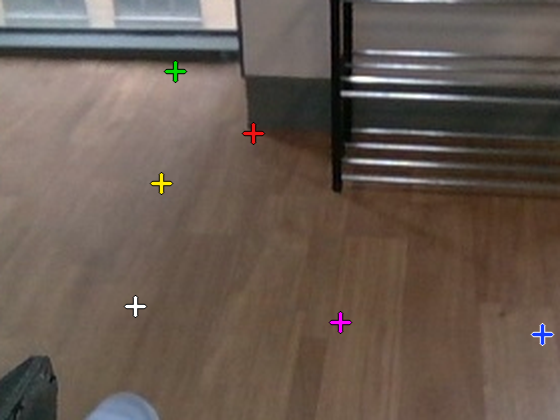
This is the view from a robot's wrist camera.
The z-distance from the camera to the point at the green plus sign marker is 173 centimetres.
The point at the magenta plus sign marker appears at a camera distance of 104 centimetres.
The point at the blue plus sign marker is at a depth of 100 centimetres.
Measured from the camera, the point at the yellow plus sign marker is 134 centimetres away.
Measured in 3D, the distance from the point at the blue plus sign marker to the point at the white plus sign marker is 53 centimetres.
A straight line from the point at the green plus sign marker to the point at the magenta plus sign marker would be 88 centimetres long.
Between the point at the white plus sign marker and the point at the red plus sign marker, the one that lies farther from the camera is the point at the red plus sign marker.
